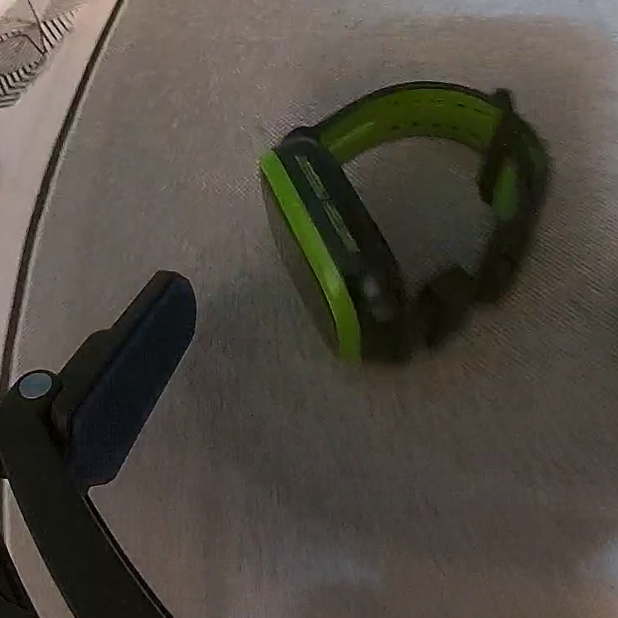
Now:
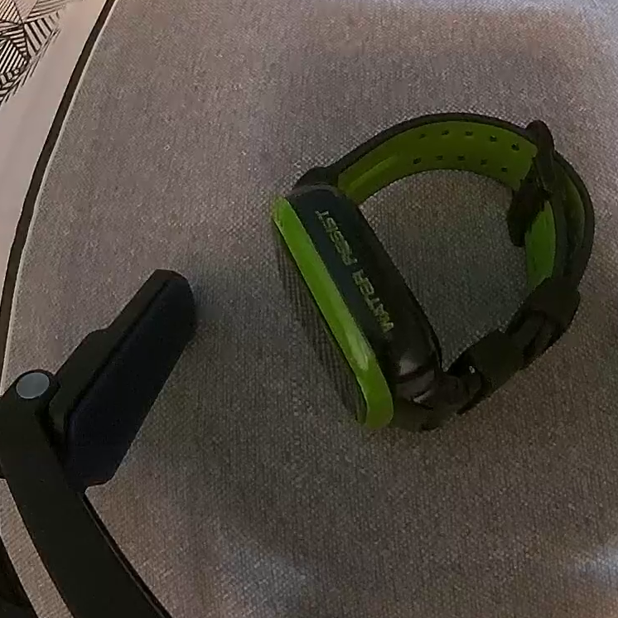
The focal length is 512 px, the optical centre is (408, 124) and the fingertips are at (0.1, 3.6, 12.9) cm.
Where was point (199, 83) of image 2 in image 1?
[202, 70]
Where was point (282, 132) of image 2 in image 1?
[275, 109]
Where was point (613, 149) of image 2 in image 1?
[579, 119]
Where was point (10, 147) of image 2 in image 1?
[29, 133]
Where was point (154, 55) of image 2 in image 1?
[161, 48]
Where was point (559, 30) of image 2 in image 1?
[531, 15]
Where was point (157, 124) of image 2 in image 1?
[165, 106]
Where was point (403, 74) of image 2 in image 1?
[386, 57]
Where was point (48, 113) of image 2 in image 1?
[64, 103]
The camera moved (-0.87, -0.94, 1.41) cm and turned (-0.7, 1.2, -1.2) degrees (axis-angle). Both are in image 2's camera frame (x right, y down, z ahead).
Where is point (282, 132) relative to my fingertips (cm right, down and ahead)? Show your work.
Same point in image 1: (275, 109)
Lens distortion: small
Corrected for the turn = (275, 109) rotated by (0.7, -1.2, 1.2) degrees = (264, 100)
Parallax in y = 100 - 132 = -32 px
Pixels from centre = 100 - 124 = -24 px
Depth = (focal length · move down - pixels from centre · move ahead) / parallax = (512 · (-0.94) - (-24) · 1.41) / (-32) = (-481.28 - (-33.84)) / (-32) = -447.44 / (-32) = 14.0 cm
Right of the camera = (x - centre x) · depth / focal length = (282 - 408) · 14.0 / 512 = -3.4 cm
Down from the camera = (y - centre y) · depth / focal length = (132 - 124) · 14.0 / 512 = 0.2 cm
From the fingertips = (right, down, depth) - fingertips = (-3.4, 0.2, 14.0) - (0.1, 3.6, 12.9) = (-3.5, -3.4, 1.1) cm
If I closed now, would that point be between the fingertips? no
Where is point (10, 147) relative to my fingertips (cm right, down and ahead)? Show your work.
Same point in image 1: (29, 133)
Lens distortion: too large to triangulate
Estimated depth ≈ 13.7 cm
Right of the camera ≈ -13.8 cm
Down from the camera ≈ 0.8 cm
From the fingertips = (right, down, depth) - fingertips = (-13.8, 0.8, 13.7) - (0.1, 3.6, 12.9) = (-13.9, -2.8, 0.8) cm
If I closed now, would that point be between the fingertips? no
